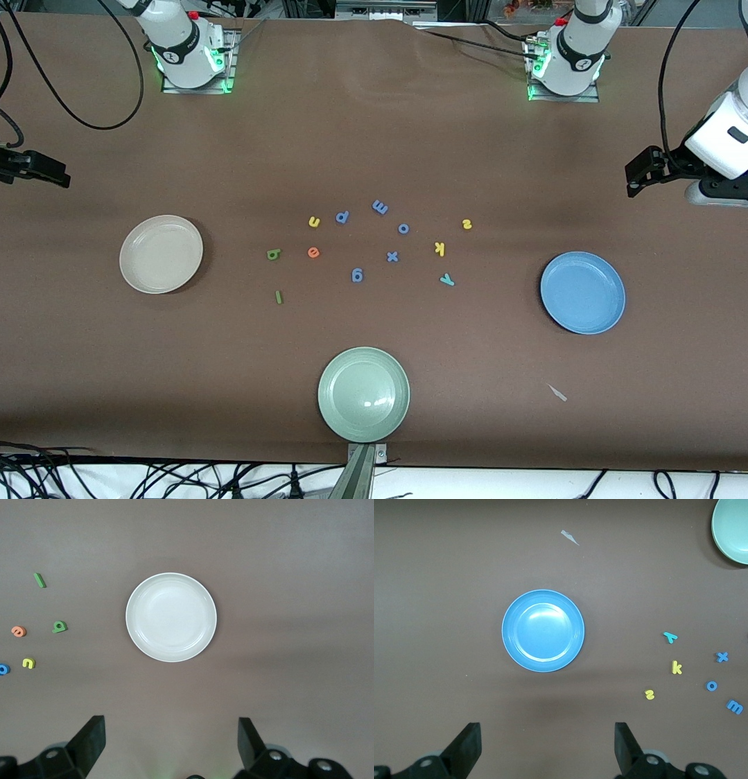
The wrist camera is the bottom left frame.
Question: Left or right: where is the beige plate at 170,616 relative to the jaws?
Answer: Left!

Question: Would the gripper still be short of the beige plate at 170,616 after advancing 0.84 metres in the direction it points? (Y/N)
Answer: N

